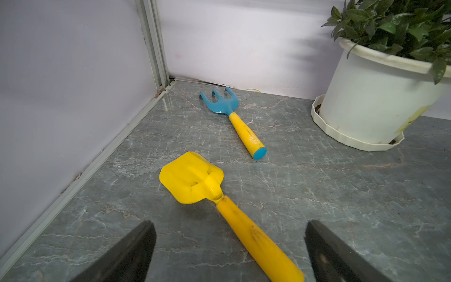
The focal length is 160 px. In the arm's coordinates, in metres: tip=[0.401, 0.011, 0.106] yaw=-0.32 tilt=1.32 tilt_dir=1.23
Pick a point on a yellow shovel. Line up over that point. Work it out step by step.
Yellow shovel: pixel (191, 178)
Spot straight below the gripper: (222, 269)
Error right in the image ~ -0.040 m
Error up in the image ~ 0.080 m
Image right, in the arm's axes = (cos(yaw), sin(yaw)) = (cos(-0.32), sin(-0.32)) = (0.949, -0.315)
Image up, in the arm's axes = (-sin(yaw), cos(yaw)) = (0.315, 0.949)
Move = error right * image right + error up * image up = -0.040 * (0.949, -0.315) + 0.080 * (0.315, 0.949) = (-0.013, 0.089) m
New position = tip + move = (0.401, 0.011) + (-0.013, 0.089) = (0.388, 0.100) m
Distance to move = sqrt((-0.013)**2 + 0.089**2) = 0.090 m
Lined up to begin with (within 0.02 m)? 0.090 >= 0.02, so no
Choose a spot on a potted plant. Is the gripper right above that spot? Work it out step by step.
Potted plant: pixel (392, 75)
Spot straight below the gripper: (222, 269)
Error right in the image ~ 0.216 m
Error up in the image ~ 0.166 m
Image right, in the arm's axes = (cos(yaw), sin(yaw)) = (cos(-0.32), sin(-0.32)) = (0.949, -0.315)
Image up, in the arm's axes = (-sin(yaw), cos(yaw)) = (0.315, 0.949)
Move = error right * image right + error up * image up = 0.216 * (0.949, -0.315) + 0.166 * (0.315, 0.949) = (0.257, 0.089) m
New position = tip + move = (0.401, 0.011) + (0.257, 0.089) = (0.658, 0.100) m
Distance to move = sqrt(0.257**2 + 0.089**2) = 0.272 m
Lined up (within 0.02 m)? 0.272 >= 0.02, so no
